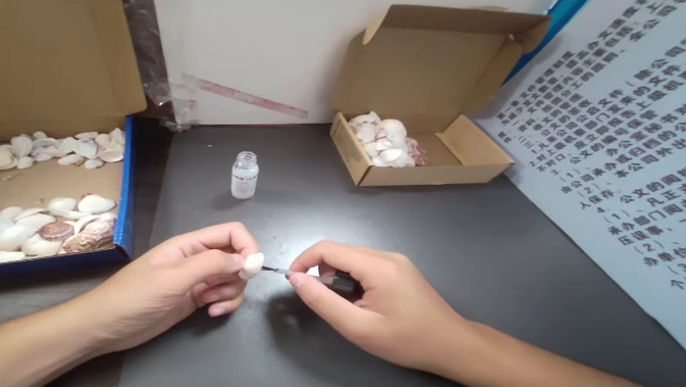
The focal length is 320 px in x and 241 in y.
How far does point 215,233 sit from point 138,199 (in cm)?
13.8

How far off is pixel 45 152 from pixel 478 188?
1.613ft

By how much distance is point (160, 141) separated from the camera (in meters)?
0.337

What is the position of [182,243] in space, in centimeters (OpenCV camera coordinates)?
(-10.4, 4.4, 19.3)

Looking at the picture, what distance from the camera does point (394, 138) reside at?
0.335 meters

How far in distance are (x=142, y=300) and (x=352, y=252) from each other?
12.8 cm

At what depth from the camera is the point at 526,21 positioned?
13.56 inches

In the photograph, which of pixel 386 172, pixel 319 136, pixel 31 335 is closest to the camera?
pixel 31 335

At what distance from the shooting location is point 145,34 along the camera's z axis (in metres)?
0.254

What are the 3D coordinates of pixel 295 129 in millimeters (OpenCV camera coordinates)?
(-66, -116, 433)

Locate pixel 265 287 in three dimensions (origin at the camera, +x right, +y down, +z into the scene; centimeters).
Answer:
(-6.2, 10.0, 25.3)

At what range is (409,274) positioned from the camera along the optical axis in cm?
21.4

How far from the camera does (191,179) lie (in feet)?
1.024

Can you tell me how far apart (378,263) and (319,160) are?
0.220 metres

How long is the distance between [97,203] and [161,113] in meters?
0.174

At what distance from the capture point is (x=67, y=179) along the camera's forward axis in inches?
10.54

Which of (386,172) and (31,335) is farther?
(386,172)

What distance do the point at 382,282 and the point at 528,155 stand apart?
32.0cm

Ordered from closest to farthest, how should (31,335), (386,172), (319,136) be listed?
(31,335)
(386,172)
(319,136)

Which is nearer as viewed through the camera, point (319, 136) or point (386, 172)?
point (386, 172)

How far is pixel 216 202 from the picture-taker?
0.304 metres

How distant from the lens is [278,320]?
236 millimetres
